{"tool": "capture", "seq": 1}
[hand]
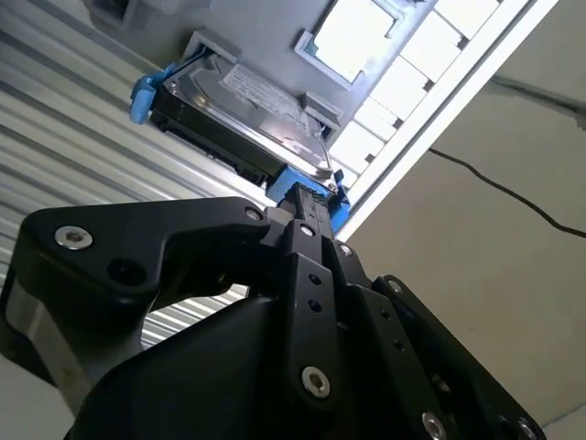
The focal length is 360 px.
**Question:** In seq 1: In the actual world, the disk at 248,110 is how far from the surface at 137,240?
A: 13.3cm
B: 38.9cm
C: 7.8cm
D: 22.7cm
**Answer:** A

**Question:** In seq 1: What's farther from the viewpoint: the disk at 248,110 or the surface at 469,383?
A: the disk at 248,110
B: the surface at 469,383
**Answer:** A

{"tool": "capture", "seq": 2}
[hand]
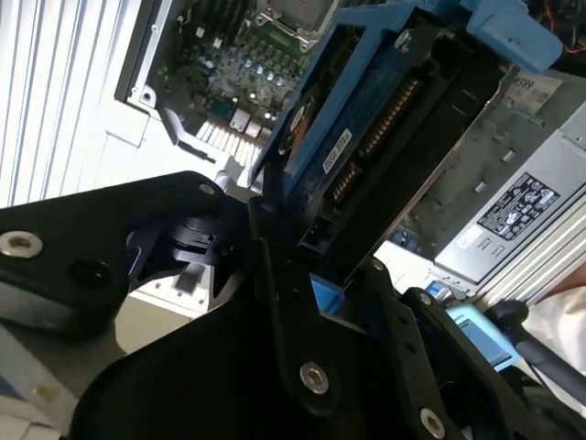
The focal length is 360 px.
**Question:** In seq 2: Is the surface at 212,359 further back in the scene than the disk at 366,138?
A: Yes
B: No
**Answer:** B

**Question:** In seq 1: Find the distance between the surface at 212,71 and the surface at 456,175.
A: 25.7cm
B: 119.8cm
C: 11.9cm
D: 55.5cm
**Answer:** B

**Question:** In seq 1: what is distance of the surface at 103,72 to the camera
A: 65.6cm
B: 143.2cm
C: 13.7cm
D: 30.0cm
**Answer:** D

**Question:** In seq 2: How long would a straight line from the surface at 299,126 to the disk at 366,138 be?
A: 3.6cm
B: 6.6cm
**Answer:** B

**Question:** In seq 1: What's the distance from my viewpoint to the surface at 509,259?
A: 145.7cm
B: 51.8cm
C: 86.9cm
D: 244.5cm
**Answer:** A

